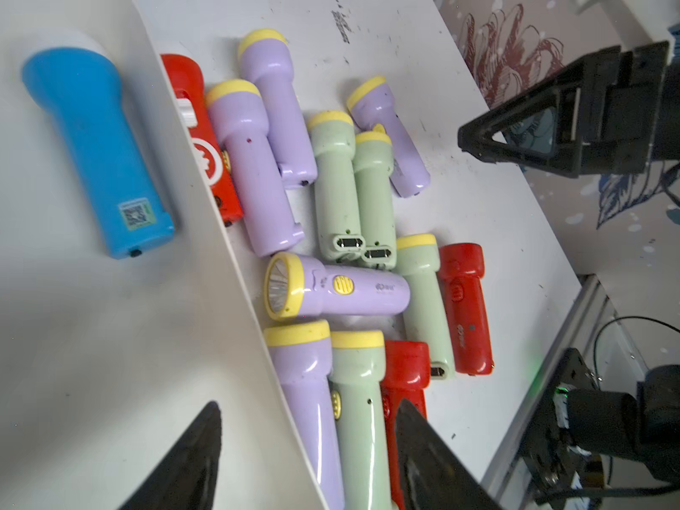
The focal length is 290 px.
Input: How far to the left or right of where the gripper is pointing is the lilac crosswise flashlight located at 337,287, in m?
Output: Right 0.022 m
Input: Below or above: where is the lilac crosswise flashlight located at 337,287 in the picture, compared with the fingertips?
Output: Above
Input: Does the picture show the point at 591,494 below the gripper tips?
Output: Yes
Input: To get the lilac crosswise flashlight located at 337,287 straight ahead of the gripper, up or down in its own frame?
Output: Down
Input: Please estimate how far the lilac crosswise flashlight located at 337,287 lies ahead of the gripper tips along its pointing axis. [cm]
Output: Roughly 10.9 cm
